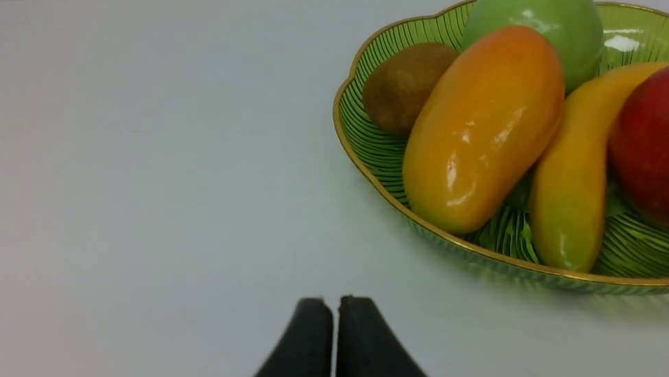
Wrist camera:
How far away does the plate at (567,282) sit from the point where this was shot? Use inches. Return JSON.
Answer:
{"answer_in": 10.0}
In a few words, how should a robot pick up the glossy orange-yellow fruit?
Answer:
Gently, gripping across its narrower sides.
I'd like to know how much farther the spot at (20,179) is than the spot at (323,319) from where the camera is. Use inches. Return JSON.
Answer:
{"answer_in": 10.2}
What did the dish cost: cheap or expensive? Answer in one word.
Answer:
Unknown
If I'm looking through this camera, how far away is the spot at (600,253)? Use inches. Return JSON.
Answer:
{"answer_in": 11.7}
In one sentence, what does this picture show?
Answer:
A green, gold-rimmed dish holding assorted fruit, which may be artificial, sits on a pale surface, with dark gripper fingers at the bottom edge.
Is the spot at (593,254) nearer the camera than the spot at (21,225), or is it the reverse? Return JSON.
Answer:
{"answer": "spot at (593,254)"}
